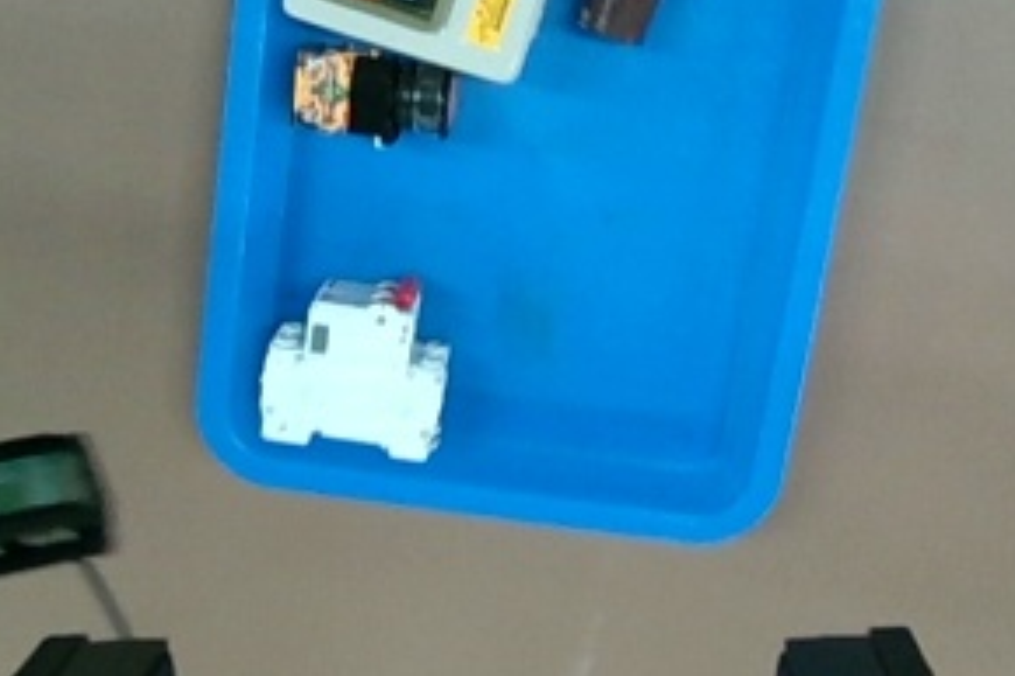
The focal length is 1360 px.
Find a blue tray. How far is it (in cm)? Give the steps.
Pixel: (617, 222)
Edge pixels: (227, 89), (840, 183)
Span in pixels = sqrt((840 - 227)^2 + (183 - 89)^2) = 620 px
Actual span ≈ 26.2 cm
Depth = focal length * actual span / span in pixels = 1360 * 26.2 / 620 = 57.5 cm
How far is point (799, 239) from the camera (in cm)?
58.8
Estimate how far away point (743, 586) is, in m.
0.657
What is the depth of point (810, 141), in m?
0.581
